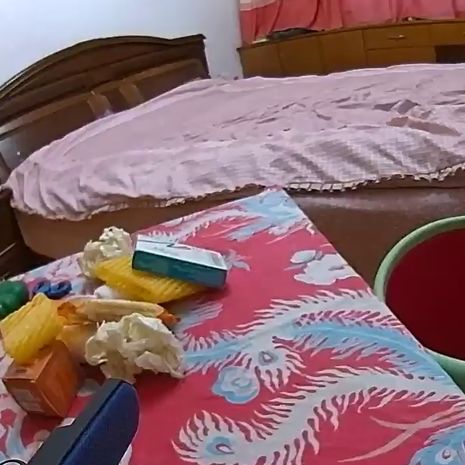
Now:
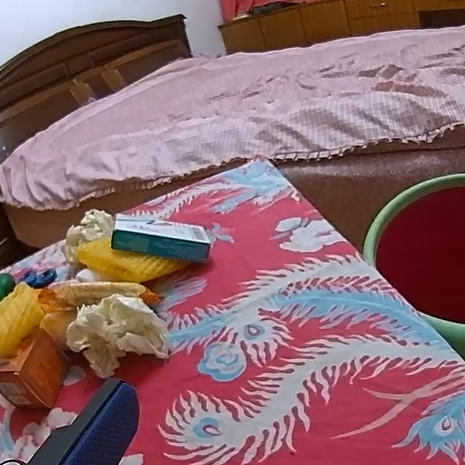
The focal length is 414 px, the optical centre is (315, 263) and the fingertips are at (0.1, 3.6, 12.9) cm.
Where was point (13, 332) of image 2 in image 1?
[31, 341]
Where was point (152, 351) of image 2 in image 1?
[169, 370]
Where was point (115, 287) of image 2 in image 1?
[135, 306]
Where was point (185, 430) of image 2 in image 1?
[199, 447]
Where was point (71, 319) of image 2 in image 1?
[90, 334]
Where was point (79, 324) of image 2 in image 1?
[99, 339]
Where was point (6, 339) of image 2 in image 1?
[24, 348]
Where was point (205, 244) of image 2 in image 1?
[222, 270]
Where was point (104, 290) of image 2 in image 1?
[124, 308]
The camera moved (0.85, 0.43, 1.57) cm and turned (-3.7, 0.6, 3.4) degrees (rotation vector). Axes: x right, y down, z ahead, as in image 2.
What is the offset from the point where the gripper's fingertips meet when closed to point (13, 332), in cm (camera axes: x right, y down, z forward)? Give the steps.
Match in image 1: (31, 341)
Lens distortion: too large to triangulate
Estimated depth ≈ 24.2 cm
Right of the camera ≈ -22.3 cm
Down from the camera ≈ 5.1 cm
Offset = (right, down, depth) - fingertips = (-22.3, 5.1, 24.2) - (0.1, 3.6, 12.9) = (-22.4, 1.5, 11.3) cm
Would the fingertips close on that exact spot? no
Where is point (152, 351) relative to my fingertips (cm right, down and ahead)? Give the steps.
Match in image 1: (169, 370)
Lens distortion: too large to triangulate
Estimated depth ≈ 26.7 cm
Right of the camera ≈ -11.3 cm
Down from the camera ≈ 6.1 cm
Offset = (right, down, depth) - fingertips = (-11.3, 6.1, 26.7) - (0.1, 3.6, 12.9) = (-11.4, 2.5, 13.8) cm
Would the fingertips close on that exact spot? no
